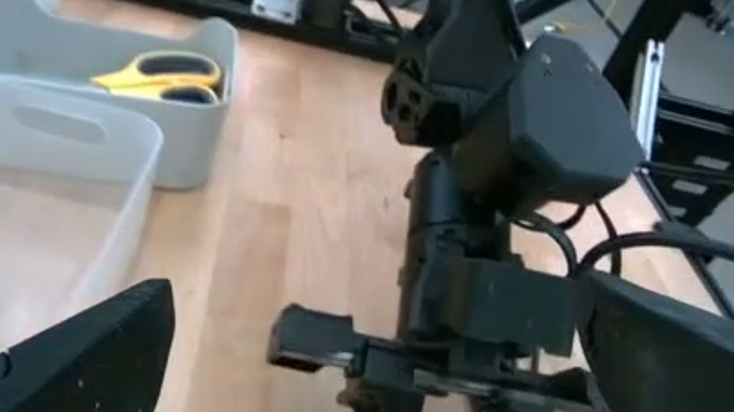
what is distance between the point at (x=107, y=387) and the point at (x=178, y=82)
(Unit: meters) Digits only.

0.400

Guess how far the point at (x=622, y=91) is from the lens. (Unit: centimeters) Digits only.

70.5

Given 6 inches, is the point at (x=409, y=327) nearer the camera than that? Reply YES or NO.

NO

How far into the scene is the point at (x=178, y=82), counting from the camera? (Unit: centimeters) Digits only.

44.3

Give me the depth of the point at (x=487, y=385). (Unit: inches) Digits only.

10.6

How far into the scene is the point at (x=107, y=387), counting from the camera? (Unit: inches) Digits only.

3.1

